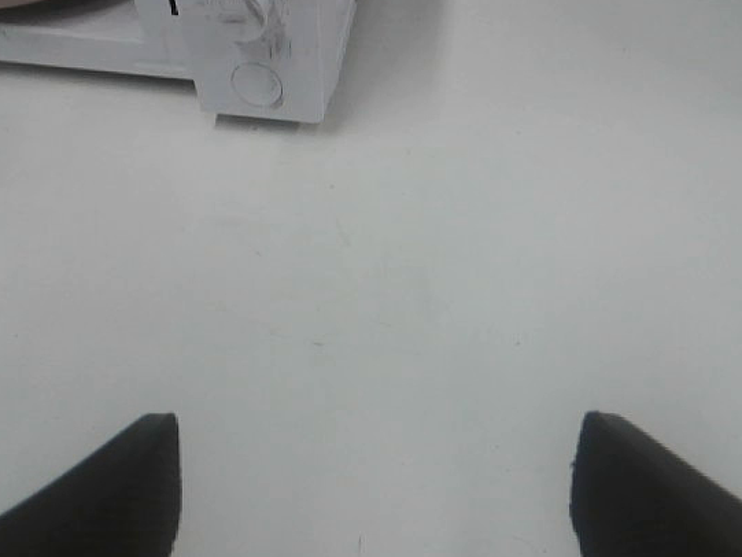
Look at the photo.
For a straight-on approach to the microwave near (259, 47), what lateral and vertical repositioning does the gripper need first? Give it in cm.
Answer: 7.2 cm to the left and 5.8 cm up in the gripper's own frame.
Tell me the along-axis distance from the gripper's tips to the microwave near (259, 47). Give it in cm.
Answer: Roughly 38.6 cm.
